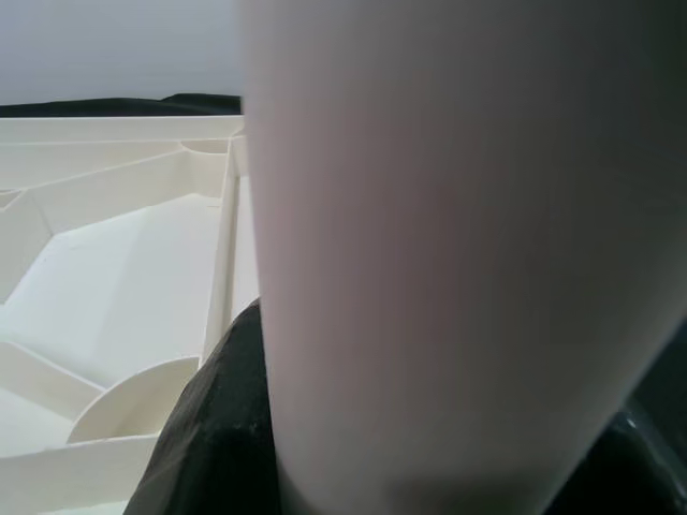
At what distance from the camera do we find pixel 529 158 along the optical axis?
0.151ft

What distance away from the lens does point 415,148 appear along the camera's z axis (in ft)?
0.15

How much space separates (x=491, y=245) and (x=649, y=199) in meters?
0.02

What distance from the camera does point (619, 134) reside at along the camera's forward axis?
45 mm

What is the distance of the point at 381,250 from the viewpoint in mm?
52

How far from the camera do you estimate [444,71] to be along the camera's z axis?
44mm

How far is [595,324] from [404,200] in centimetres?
3.1

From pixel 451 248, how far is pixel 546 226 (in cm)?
1.1

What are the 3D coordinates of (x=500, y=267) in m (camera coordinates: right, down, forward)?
(0.019, 0.002, 0.051)

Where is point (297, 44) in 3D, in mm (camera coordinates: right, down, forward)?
(-5, -23, 49)

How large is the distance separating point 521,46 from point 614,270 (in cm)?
2.9

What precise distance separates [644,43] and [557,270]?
0.080 feet

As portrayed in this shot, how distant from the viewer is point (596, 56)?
42 mm

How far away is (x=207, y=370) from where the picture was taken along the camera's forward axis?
0.210 feet

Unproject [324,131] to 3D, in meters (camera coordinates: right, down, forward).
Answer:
(-0.002, -0.014, 0.050)

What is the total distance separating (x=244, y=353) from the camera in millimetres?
65

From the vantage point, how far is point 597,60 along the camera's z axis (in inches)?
1.67

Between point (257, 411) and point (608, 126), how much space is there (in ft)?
0.17
